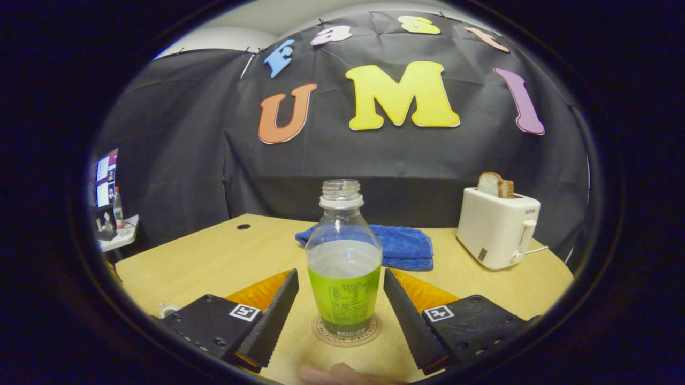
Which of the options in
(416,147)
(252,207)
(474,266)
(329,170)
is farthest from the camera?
(252,207)

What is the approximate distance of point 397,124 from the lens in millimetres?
448

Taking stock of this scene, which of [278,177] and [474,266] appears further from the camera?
[278,177]

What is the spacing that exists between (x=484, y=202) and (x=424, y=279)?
0.21m

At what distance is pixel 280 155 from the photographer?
25.68 inches

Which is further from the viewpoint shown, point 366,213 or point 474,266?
point 366,213

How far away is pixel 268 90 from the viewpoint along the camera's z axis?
682mm

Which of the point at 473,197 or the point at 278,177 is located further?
the point at 278,177

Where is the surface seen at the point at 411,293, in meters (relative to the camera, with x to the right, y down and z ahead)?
(0.047, 0.077, 0.096)

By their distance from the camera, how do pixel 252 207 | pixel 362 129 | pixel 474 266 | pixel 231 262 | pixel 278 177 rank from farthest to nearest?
pixel 252 207 > pixel 278 177 > pixel 362 129 > pixel 231 262 > pixel 474 266

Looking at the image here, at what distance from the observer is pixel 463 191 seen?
403mm

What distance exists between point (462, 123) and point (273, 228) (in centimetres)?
71.5

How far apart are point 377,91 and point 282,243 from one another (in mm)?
602

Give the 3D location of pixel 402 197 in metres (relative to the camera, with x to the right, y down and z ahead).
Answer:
(0.171, 0.000, 0.483)

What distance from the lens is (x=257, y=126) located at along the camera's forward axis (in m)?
0.71

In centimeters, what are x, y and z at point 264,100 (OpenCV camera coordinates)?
(-41.8, -57.1, 69.3)

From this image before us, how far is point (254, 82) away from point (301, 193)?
0.91 metres

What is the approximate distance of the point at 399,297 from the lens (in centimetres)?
9.7

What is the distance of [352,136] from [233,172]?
70.1 cm

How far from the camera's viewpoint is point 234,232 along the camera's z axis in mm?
503

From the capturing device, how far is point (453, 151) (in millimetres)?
390

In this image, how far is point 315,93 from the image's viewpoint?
1.854 feet

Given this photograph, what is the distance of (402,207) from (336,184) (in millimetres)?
418
